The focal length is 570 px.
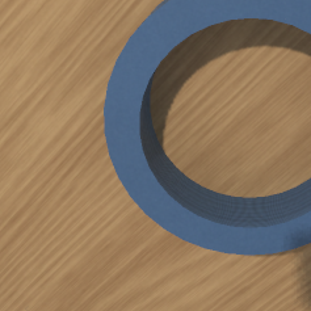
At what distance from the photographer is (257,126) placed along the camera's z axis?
216 millimetres

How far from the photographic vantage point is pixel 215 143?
0.727 feet

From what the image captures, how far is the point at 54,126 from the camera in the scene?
9.00 inches

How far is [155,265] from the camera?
24.9cm

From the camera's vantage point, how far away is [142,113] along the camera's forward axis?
0.661 ft

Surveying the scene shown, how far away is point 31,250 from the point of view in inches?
10.01

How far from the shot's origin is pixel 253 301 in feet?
0.818
